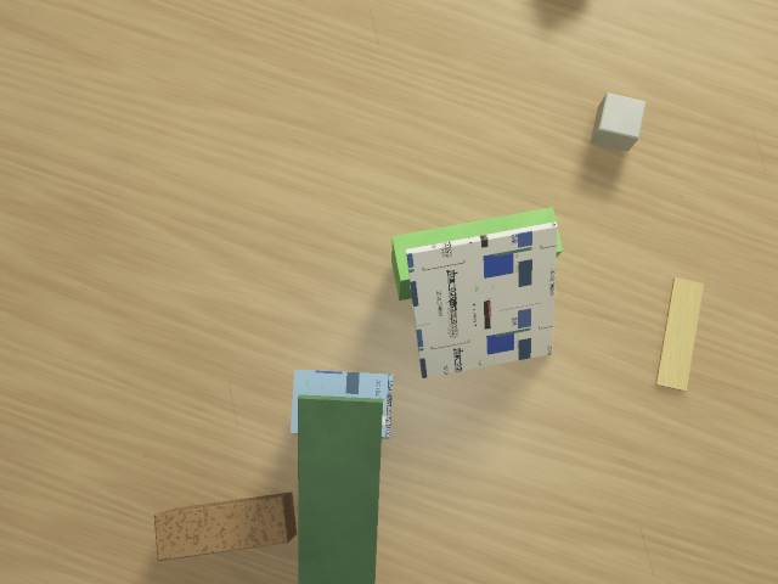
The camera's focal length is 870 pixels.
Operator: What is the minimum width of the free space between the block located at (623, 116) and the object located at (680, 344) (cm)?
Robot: 11
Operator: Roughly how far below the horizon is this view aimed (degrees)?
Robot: 80
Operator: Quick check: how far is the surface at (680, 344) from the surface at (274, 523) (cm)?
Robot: 34
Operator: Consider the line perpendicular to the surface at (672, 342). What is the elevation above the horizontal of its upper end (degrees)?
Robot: 90
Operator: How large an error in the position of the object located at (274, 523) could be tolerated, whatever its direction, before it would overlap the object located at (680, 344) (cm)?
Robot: 29
